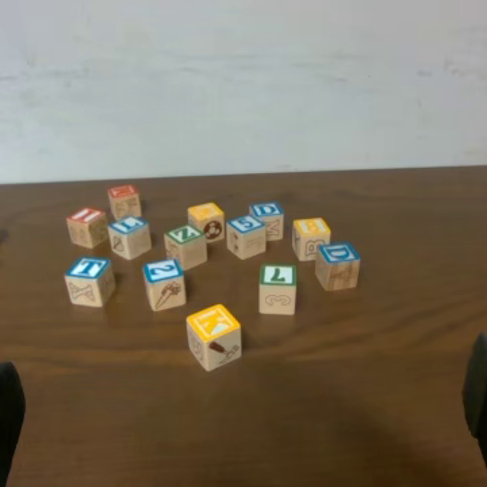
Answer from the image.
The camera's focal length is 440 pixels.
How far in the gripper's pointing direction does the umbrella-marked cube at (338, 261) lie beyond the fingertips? 27 cm.
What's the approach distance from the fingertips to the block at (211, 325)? 18 cm.
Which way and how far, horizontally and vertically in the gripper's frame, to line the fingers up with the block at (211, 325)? Left by 2 cm / down by 11 cm.
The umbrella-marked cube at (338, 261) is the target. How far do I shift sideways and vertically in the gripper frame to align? Right by 8 cm / down by 10 cm.
